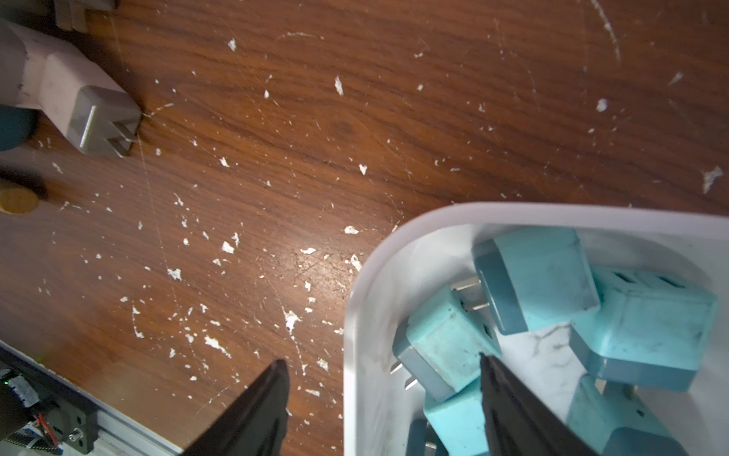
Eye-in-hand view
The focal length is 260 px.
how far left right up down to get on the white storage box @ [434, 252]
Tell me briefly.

You'd go 3.7 cm to the right and 0.9 cm up.

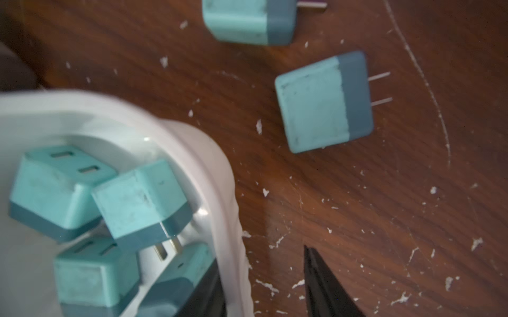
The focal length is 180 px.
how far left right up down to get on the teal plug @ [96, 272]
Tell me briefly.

You'd go 10.3 cm to the left and 2.3 cm down.

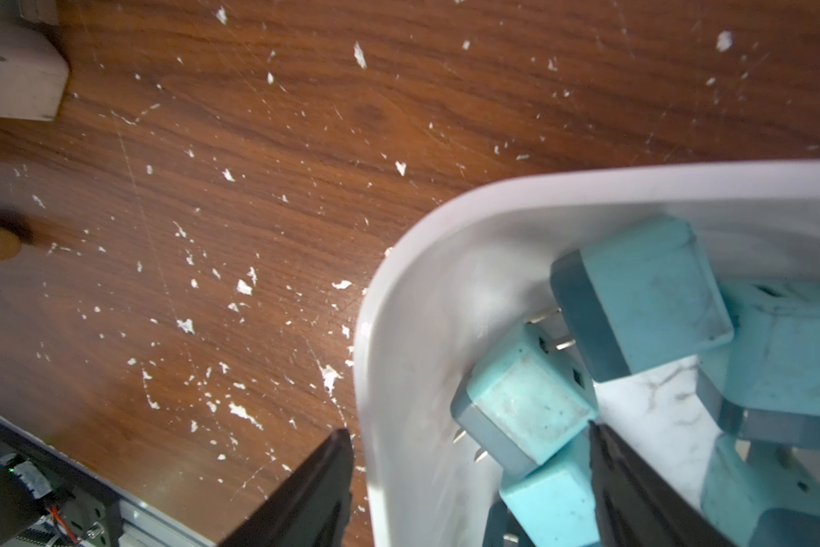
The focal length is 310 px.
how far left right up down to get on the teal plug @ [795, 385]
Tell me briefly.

You'd go 10.2 cm to the right and 1.7 cm up.

